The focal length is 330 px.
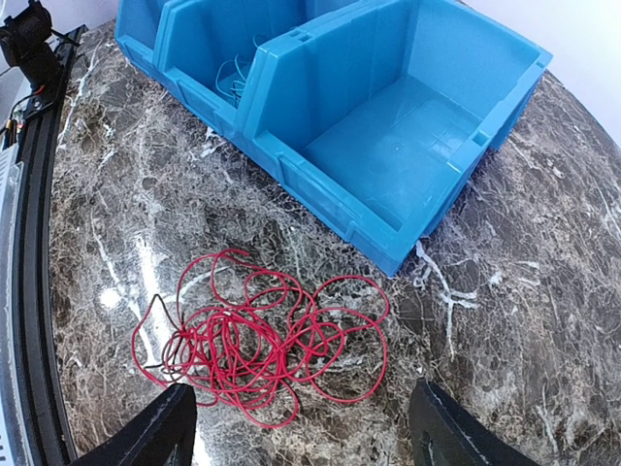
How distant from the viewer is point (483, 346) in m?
0.218

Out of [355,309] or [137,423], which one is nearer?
[137,423]

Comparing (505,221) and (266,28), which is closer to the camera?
(505,221)

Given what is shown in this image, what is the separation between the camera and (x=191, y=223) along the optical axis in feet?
0.908

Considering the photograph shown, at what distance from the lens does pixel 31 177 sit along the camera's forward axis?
32.0 centimetres

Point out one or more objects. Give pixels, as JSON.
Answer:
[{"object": "red cable", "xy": [247, 340]}]

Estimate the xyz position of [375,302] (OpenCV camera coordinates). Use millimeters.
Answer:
(55, 51, 240)

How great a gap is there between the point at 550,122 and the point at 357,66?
264mm

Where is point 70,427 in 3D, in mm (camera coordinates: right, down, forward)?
(-192, 161, 198)

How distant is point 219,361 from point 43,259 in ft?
0.716

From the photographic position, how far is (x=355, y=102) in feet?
1.027

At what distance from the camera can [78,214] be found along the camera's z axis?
0.950 feet

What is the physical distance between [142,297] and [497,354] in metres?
0.286

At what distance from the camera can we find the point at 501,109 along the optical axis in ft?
0.573

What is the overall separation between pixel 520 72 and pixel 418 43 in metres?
0.117

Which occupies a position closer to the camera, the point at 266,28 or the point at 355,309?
the point at 355,309

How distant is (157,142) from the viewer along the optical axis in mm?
324

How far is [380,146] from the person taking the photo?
0.983 ft
